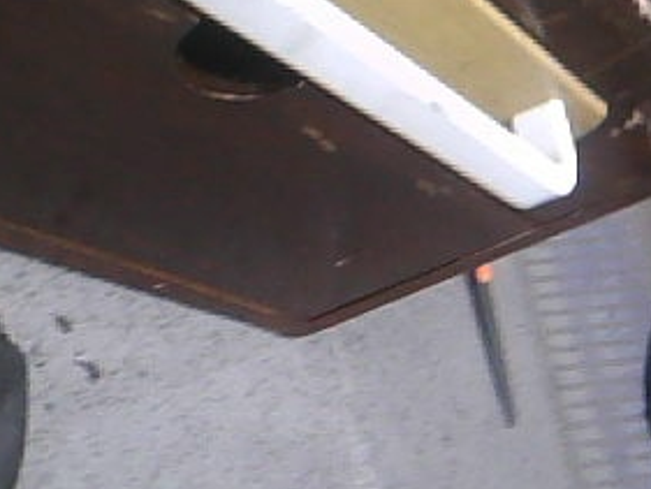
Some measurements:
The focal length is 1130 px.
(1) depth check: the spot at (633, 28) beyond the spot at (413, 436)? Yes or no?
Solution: No.
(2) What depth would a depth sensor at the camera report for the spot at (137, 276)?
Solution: It's 0.369 metres away.
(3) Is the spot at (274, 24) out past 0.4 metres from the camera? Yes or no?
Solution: No.
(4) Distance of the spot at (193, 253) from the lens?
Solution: Roughly 0.365 metres.
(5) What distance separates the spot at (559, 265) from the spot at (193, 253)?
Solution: Around 0.398 metres.
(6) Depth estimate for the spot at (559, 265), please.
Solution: 0.715 metres or so.
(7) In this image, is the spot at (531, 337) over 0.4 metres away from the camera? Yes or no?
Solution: Yes.
